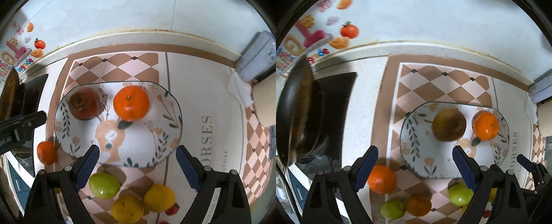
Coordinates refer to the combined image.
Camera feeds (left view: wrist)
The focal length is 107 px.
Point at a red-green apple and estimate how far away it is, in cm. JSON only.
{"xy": [84, 103], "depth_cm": 16.2}
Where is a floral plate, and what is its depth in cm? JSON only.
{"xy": [169, 120], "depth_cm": 19.1}
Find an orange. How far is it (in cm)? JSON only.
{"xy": [131, 103], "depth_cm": 16.2}
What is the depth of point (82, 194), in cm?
18.4
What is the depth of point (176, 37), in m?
0.216
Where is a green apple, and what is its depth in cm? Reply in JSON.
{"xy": [104, 185], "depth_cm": 14.7}
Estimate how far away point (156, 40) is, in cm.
23.7
